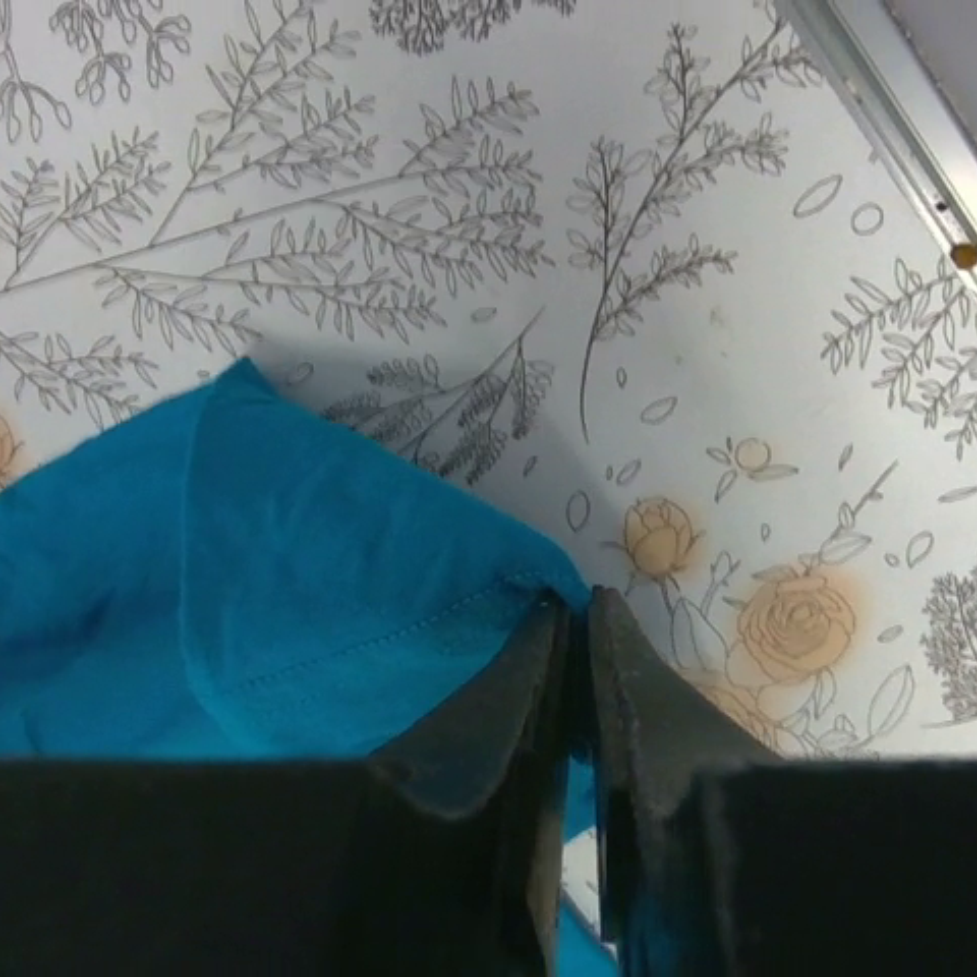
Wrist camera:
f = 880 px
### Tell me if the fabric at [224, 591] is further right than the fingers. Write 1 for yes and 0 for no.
0

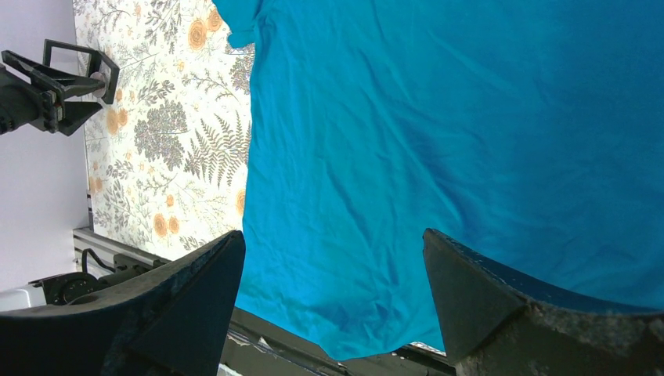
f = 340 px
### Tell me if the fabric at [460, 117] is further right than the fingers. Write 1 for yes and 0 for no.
1

